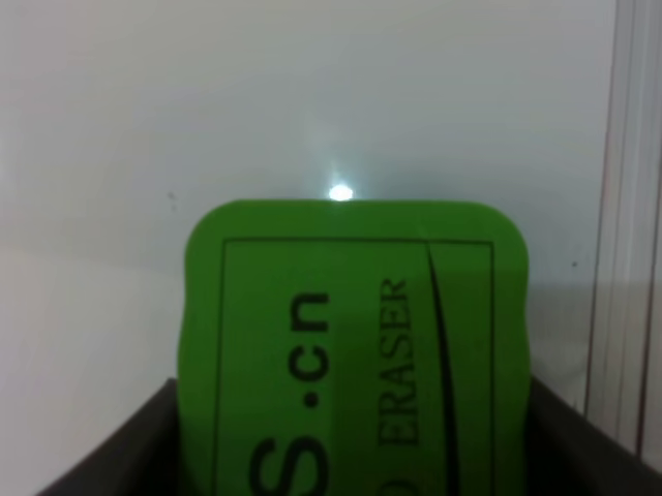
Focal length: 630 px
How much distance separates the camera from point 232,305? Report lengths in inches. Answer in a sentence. The camera is 3.8 inches from point 232,305.
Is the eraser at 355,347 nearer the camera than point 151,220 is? yep
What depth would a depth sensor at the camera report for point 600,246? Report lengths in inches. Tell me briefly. Depth: 5.9 inches.
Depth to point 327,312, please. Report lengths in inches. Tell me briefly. Depth: 3.8 inches.
